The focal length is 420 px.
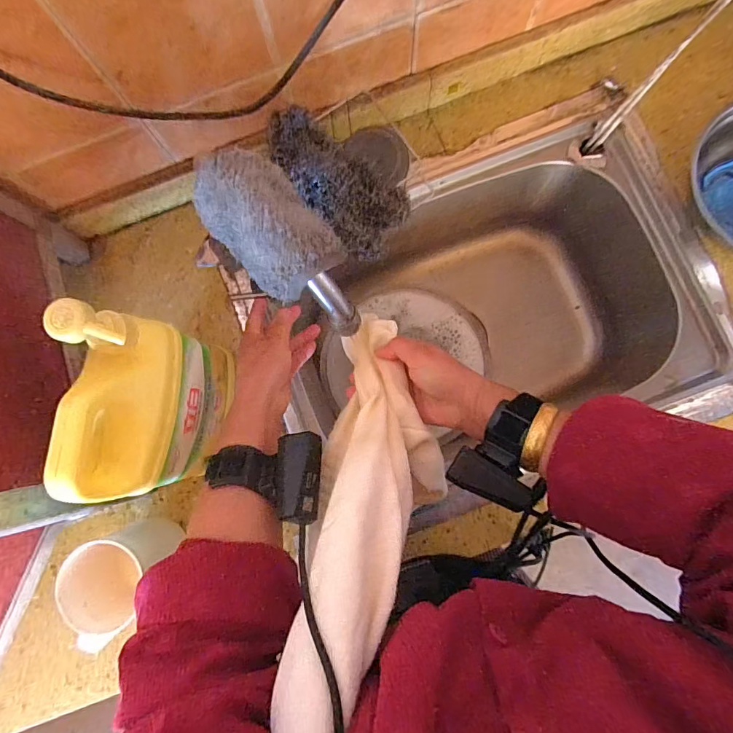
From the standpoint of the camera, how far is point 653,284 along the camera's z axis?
0.54 m

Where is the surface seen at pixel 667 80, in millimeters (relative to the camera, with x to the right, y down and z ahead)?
(386, -367, 538)

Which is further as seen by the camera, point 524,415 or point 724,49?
point 724,49

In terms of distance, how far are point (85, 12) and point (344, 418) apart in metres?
0.38

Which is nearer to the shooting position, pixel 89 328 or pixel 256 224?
pixel 256 224

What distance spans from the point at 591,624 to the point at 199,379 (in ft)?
1.20

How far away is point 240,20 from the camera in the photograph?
1.215 ft

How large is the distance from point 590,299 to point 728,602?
0.49 meters

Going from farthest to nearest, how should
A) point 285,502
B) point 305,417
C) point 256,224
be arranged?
point 305,417
point 285,502
point 256,224

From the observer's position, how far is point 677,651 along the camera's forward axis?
21.9cm

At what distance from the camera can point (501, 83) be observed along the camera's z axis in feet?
1.82

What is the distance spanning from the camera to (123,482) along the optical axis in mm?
320

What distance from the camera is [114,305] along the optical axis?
0.54 meters

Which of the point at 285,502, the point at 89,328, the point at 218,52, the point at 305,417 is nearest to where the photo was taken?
the point at 89,328

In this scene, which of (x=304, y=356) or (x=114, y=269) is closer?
(x=304, y=356)

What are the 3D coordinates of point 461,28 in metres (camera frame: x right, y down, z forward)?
(0.106, -0.375, 0.466)

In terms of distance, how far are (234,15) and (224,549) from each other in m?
0.44

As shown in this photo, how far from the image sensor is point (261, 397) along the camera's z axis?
37.8 cm

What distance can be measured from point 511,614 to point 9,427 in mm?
416

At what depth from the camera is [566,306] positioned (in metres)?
0.68

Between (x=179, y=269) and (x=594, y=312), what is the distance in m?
0.60

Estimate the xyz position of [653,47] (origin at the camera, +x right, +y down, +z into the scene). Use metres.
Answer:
(0.379, -0.420, 0.552)

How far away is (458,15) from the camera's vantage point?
450 mm
